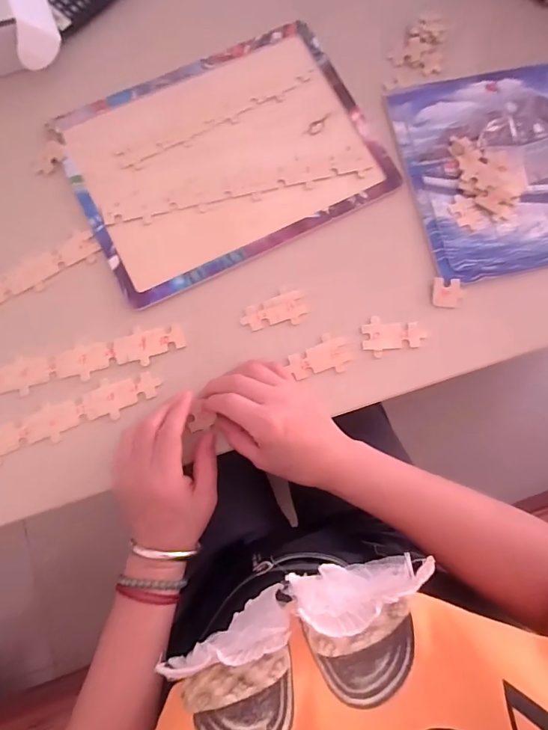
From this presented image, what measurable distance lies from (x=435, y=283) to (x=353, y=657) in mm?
316

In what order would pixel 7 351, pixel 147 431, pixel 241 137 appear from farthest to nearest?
pixel 241 137 → pixel 7 351 → pixel 147 431

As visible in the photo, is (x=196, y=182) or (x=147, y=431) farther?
(x=196, y=182)

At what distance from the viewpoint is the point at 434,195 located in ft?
1.42

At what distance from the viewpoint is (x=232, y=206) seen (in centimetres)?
42.6

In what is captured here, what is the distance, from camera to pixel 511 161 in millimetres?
440

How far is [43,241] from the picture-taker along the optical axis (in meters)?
0.41

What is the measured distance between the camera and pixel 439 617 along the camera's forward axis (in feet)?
0.79

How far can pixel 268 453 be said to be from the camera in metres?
0.34

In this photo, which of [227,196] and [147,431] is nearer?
[147,431]

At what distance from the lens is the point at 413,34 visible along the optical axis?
453 mm

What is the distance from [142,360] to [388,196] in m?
0.29

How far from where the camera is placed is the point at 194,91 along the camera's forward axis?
1.453 feet

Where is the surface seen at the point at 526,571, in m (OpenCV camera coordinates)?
(0.183, 0.150, 0.313)

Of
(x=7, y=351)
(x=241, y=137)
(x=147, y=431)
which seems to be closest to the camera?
(x=147, y=431)

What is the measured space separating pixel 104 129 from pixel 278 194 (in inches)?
7.30

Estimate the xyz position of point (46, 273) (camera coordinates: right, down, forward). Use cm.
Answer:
(-21.7, -8.7, 41.2)

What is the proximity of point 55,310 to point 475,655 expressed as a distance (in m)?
0.41

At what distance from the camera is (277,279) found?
1.357ft

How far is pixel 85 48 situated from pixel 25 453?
431mm

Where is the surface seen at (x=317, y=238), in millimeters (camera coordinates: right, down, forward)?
(43, -124, 423)

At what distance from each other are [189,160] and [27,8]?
20.7 cm

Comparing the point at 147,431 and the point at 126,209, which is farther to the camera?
the point at 126,209
